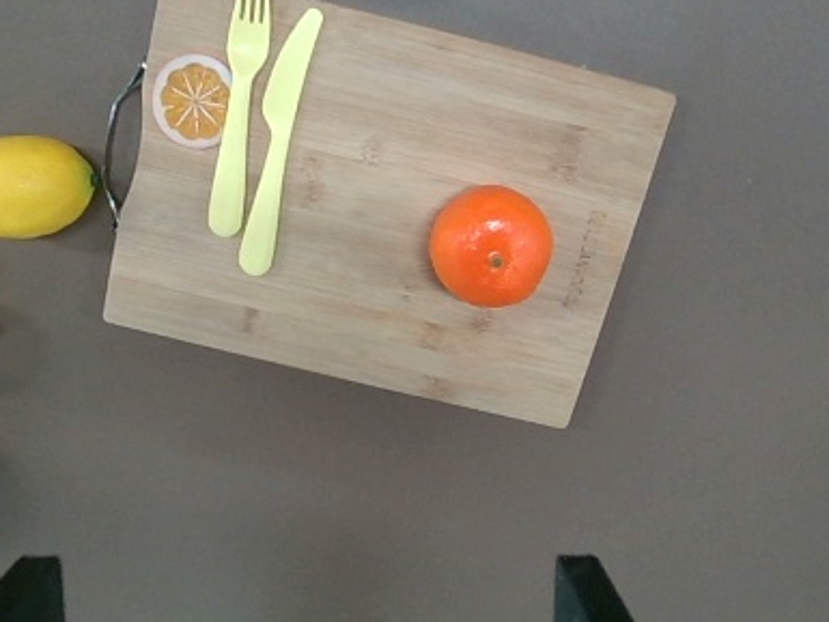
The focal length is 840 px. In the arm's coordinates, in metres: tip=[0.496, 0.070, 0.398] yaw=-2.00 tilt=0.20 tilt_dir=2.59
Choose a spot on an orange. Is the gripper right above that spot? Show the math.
Orange: at (492, 248)
Going straight down, the gripper lands at: (361, 183)
Gap right in the picture ~ 0.078 m
Gap up in the picture ~ -0.028 m
Picture right, in the arm's axes = (cos(yaw), sin(yaw)) = (cos(-2.00), sin(-2.00)) = (-0.416, -0.909)
Picture up, in the arm's axes = (-sin(yaw), cos(yaw)) = (0.909, -0.416)
Move = gap right * picture right + gap up * picture up = 0.078 * (-0.416, -0.909) + (-0.028) * (0.909, -0.416) = (-0.058, -0.059) m
Goal = tip + move = (0.496, 0.070) + (-0.058, -0.059) = (0.438, 0.011) m
Length of the move = sqrt((-0.058)**2 + (-0.059)**2) = 0.083 m
Lined up (within 0.02 m)? 0.083 >= 0.02, so no
